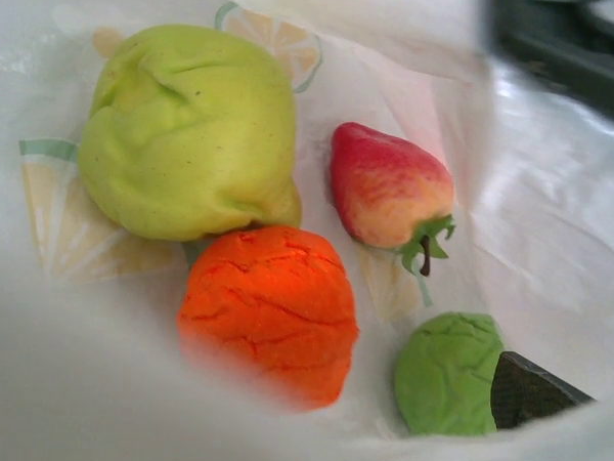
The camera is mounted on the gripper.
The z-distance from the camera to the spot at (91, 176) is 12.8 cm.
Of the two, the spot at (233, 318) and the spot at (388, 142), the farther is the spot at (388, 142).
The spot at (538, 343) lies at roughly 30.2 cm from the camera.
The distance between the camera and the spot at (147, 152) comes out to 11.8 cm.
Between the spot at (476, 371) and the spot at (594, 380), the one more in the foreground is the spot at (476, 371).
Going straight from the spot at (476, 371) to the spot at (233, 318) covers 11.1 cm.
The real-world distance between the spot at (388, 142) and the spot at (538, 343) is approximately 21.2 cm.
